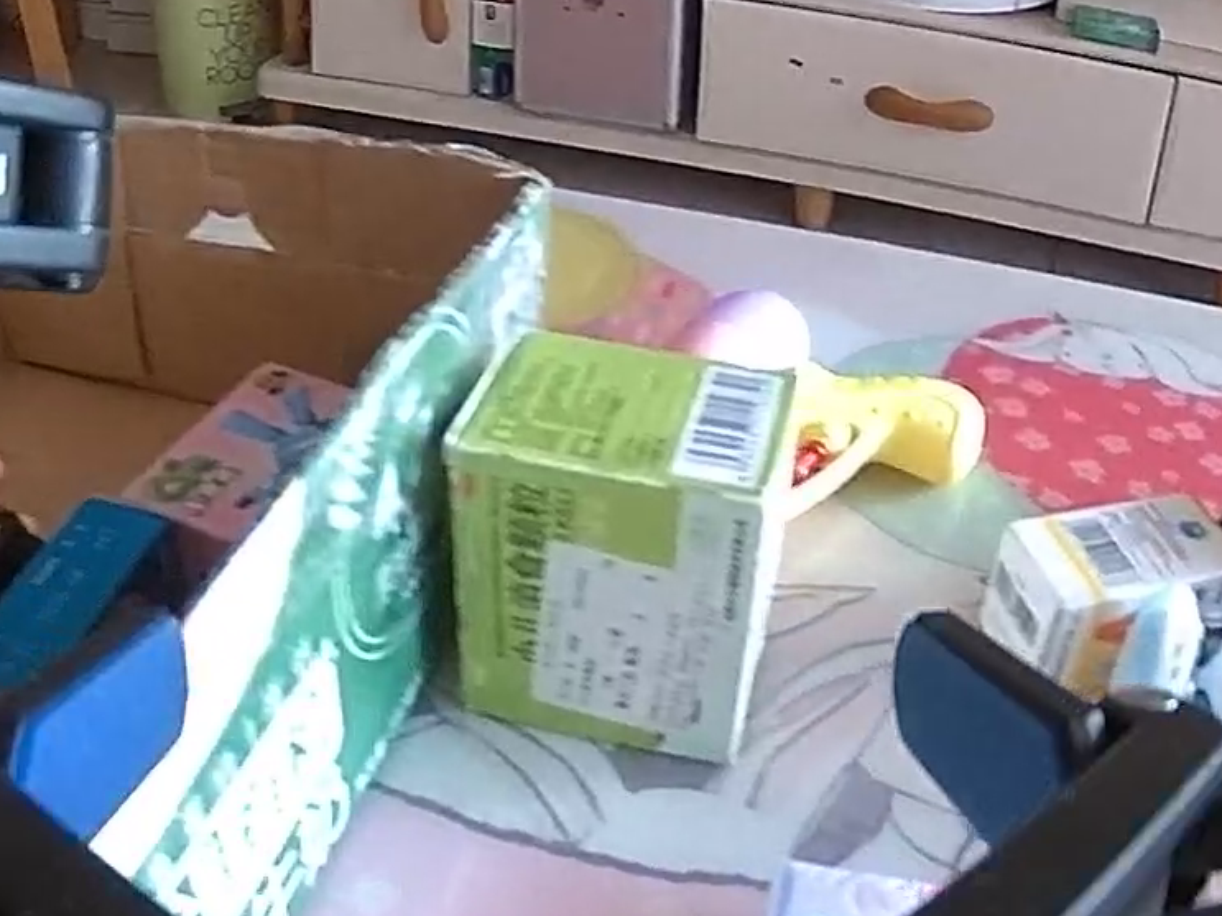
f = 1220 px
Is the claim 'the yellow toy is nearer the camera than the blue-white packet at column 842, row 915' true?
no

Starting a slow upward pan at the bottom of the picture, which would a viewer see before the other: the yellow toy or the blue-white packet at column 842, row 915?
the blue-white packet

When a scanner sweeps this picture from top to bottom, does it reach the blue-white packet at column 842, row 915 later than the yellow toy?
yes

For the small white barcode box at column 1097, row 586 to come early in a sideways sweep across the picture, which side should the sweep start on, left or right?
right

